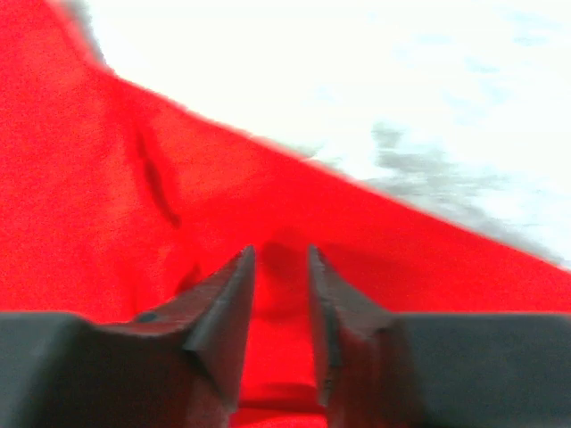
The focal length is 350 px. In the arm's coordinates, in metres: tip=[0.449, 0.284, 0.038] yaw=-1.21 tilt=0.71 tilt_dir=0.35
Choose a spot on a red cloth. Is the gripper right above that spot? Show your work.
Red cloth: at (94, 247)
Where the gripper would land: (281, 247)
Offset right in the picture ≈ -0.085 m
Offset up in the picture ≈ 0.000 m
Picture right, in the arm's axes = (cos(yaw), sin(yaw)) = (cos(-1.21), sin(-1.21)) = (0.353, -0.936)
Picture up, in the arm's axes = (-sin(yaw), cos(yaw)) = (0.936, 0.353)
Move = offset right × picture right + offset up × picture up = -0.085 × (0.353, -0.936) + 0.000 × (0.936, 0.353) = (-0.030, 0.080) m
Target = tip + move = (0.449, 0.284) + (-0.030, 0.080) = (0.419, 0.364) m
Distance to move = √((-0.030)² + 0.080²) = 0.085 m
Lined up (within 0.02 m)? 0.085 ≥ 0.02, so no
